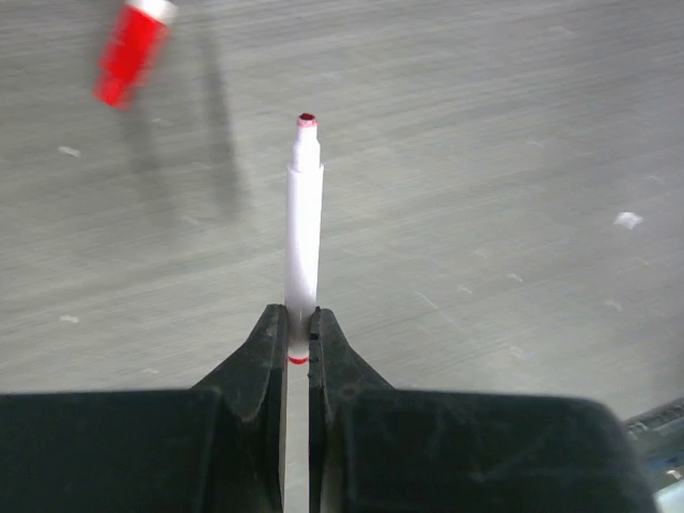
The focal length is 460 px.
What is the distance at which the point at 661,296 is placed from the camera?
0.338 m

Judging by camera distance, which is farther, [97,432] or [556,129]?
[556,129]

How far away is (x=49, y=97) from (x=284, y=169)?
0.303ft

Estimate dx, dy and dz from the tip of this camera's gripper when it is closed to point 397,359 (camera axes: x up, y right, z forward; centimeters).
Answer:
(-4.1, 4.6, 12.3)

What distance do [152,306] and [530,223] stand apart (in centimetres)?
20.4

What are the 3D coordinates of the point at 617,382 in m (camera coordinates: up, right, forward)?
(-0.095, 0.207, 0.363)

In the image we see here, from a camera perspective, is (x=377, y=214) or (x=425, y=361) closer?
(x=377, y=214)

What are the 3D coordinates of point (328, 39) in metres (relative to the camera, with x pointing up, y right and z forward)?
(0.087, -0.006, 0.184)

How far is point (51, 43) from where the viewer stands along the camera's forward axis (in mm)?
150

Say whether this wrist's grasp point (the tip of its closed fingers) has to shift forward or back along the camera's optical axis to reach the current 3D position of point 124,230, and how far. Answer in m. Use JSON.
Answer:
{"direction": "forward", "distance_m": 0.036}

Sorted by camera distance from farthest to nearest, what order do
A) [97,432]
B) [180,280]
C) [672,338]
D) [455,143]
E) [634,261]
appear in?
[672,338] → [634,261] → [455,143] → [180,280] → [97,432]

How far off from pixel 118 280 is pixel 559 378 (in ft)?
0.975

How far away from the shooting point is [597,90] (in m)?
0.244

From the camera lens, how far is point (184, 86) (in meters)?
0.171

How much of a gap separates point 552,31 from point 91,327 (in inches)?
9.79

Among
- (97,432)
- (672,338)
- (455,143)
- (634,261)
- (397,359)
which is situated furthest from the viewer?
(672,338)

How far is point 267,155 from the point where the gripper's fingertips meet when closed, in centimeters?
7.8

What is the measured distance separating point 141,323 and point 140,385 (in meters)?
0.035

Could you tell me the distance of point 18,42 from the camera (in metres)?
0.146

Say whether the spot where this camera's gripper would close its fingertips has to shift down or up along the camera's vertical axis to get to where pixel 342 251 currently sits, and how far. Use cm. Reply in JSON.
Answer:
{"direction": "up", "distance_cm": 2.1}

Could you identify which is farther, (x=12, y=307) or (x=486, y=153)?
(x=486, y=153)

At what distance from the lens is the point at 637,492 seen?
3.2 centimetres

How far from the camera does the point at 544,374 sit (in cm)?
32.7

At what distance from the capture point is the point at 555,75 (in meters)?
0.231

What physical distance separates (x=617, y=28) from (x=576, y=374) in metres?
0.225

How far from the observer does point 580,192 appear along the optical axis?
0.269 metres

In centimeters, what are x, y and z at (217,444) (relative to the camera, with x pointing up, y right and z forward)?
(-1.6, -1.1, 3.8)
